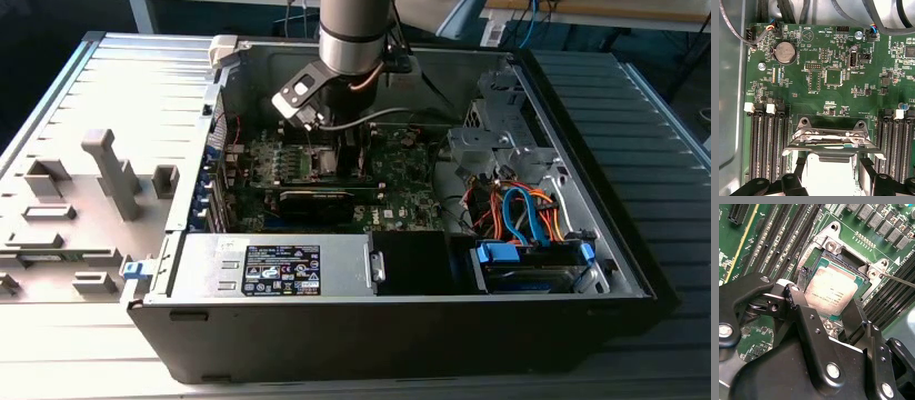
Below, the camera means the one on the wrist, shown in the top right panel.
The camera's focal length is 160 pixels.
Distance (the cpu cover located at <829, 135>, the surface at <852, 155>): 2.9 centimetres.
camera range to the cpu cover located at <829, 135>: 15.2 centimetres.
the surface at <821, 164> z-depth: 13.4 centimetres.
